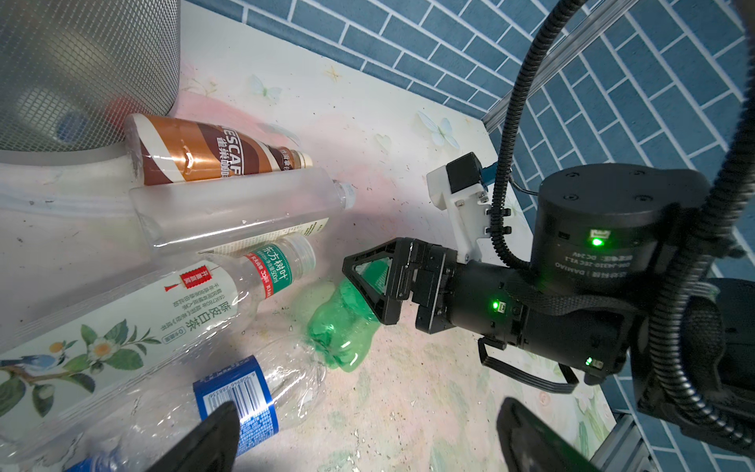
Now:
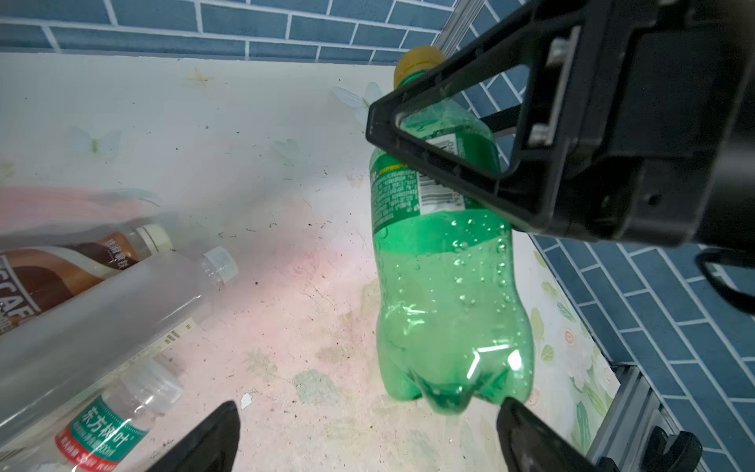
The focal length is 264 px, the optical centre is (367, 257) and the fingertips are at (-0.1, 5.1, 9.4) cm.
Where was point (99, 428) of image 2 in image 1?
[275, 259]
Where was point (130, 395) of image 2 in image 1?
[294, 249]
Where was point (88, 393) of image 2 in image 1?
[257, 241]
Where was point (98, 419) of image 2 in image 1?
[274, 254]
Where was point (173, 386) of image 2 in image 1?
[314, 257]
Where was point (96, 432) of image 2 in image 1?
[273, 261]
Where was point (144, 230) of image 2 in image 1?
[300, 153]
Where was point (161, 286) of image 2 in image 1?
[313, 190]
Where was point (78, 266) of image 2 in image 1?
[267, 156]
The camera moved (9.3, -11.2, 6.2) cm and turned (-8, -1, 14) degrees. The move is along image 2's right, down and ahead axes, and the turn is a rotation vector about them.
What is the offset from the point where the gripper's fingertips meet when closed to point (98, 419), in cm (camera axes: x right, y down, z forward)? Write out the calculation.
Match in image 1: (274, 254)
Lens distortion: small
With the camera's turn undone = (274, 254) rotated by (8, 1, -14) degrees = (276, 240)
Shift in y = 240 - 419 = -179 px
Pixels from centre = 240 - 257 = -17 px
Depth = (focal length * move down - pixels from centre * move ahead) / shift = (264 * (-11.2) - (-17) * 6.2) / (-179) = (-2956.8 - (-105.4)) / (-179) = -2851.4 / (-179) = 15.9 cm
Right of the camera: about -16.3 cm
Down from the camera: about 9.0 cm
Offset = (right, down, depth) - fingertips = (-16.3, 9.0, 15.9) - (-0.1, 5.1, 9.4) = (-16.2, 3.9, 6.5) cm
Between the fingers? no
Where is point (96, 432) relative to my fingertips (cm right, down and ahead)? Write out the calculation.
Match in image 1: (273, 261)
Lens distortion: small
With the camera's turn undone = (273, 261) rotated by (8, 1, -14) degrees = (277, 247)
Shift in y = 247 - 432 = -185 px
Pixels from centre = 247 - 257 = -10 px
Depth = (focal length * move down - pixels from centre * move ahead) / shift = (264 * (-11.2) - (-10) * 6.2) / (-185) = (-2956.8 - (-62)) / (-185) = -2894.8 / (-185) = 15.6 cm
Right of the camera: about -16.1 cm
Down from the camera: about 9.6 cm
Offset = (right, down, depth) - fingertips = (-16.1, 9.6, 15.6) - (-0.1, 5.1, 9.4) = (-16.0, 4.5, 6.2) cm
Between the fingers? no
